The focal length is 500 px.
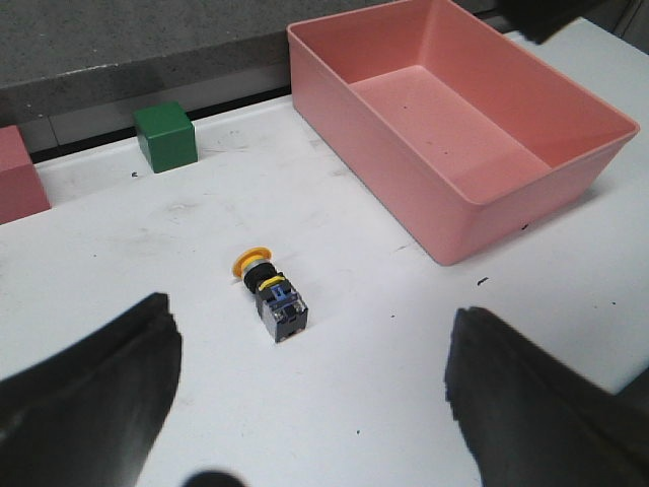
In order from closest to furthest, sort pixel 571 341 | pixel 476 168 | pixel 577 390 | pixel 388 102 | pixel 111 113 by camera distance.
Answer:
pixel 577 390 → pixel 571 341 → pixel 111 113 → pixel 476 168 → pixel 388 102

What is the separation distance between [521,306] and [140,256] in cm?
35.3

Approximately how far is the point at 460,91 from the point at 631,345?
37.9 centimetres

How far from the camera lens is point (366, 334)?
1.397 ft

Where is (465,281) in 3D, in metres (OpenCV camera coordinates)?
(0.134, 0.058, 0.473)

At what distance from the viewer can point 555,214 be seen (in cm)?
54.6

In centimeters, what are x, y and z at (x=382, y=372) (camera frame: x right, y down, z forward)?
(4.7, 12.3, 40.3)

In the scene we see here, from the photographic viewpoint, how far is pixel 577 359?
1.409 ft

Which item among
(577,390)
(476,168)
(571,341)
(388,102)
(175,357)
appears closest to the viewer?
(577,390)

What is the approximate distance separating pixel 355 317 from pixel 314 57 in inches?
10.68

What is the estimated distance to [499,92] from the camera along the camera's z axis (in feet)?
2.061

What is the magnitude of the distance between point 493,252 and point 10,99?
1.573 ft

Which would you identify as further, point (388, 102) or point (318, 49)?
point (388, 102)

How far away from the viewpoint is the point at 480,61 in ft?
2.091

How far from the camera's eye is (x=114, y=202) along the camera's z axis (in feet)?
1.626

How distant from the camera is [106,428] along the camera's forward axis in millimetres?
81

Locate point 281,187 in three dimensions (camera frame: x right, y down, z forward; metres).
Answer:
(-0.047, -0.036, 0.533)

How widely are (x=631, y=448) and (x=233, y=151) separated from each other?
531 mm

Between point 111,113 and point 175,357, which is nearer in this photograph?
point 175,357

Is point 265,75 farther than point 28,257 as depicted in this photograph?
Yes

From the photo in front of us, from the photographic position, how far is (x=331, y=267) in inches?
18.50

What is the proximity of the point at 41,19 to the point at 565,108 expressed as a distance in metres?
0.575

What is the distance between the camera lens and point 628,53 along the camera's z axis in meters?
0.817
